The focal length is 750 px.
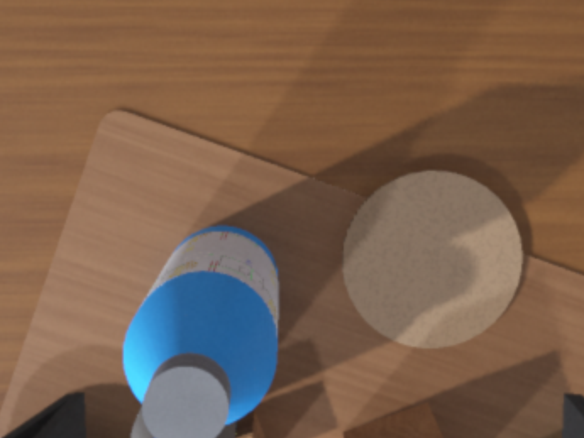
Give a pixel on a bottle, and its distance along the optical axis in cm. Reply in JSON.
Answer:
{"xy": [205, 337], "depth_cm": 29.1}

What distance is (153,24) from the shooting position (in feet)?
1.318

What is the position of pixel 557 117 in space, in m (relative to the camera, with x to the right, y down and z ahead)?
(0.149, -0.057, 0.414)

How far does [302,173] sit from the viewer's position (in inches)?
16.48

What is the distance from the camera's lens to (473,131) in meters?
0.415

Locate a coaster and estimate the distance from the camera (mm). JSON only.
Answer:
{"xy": [432, 259], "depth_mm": 423}

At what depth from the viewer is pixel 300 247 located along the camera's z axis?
0.425m

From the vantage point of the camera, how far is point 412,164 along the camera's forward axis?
1.373ft

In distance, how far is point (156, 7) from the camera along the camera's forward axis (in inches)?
15.75

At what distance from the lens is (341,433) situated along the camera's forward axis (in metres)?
0.446

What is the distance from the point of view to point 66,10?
40.0cm
